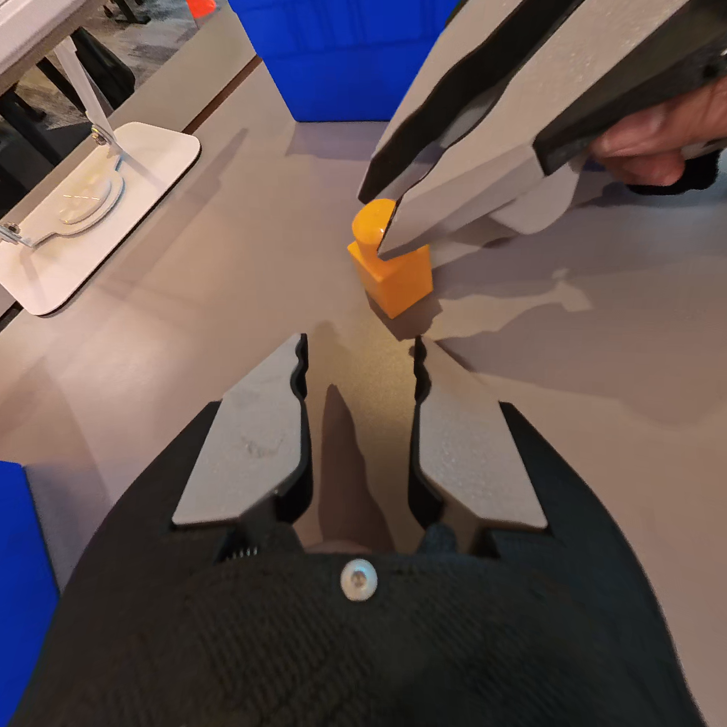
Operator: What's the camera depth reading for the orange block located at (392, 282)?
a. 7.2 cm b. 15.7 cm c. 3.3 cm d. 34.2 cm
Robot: b.
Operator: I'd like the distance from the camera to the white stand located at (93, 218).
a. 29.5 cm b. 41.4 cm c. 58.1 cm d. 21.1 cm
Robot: a.
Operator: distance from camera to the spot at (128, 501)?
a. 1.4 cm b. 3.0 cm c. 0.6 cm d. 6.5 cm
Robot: d.
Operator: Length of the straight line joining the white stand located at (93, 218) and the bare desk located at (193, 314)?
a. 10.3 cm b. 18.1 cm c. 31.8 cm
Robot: b.
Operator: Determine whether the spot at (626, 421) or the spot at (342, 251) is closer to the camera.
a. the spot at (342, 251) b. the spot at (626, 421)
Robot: b.
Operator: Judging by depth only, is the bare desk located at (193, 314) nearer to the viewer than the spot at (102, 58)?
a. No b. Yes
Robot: b.
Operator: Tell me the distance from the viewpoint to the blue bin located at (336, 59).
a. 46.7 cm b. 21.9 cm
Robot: b.
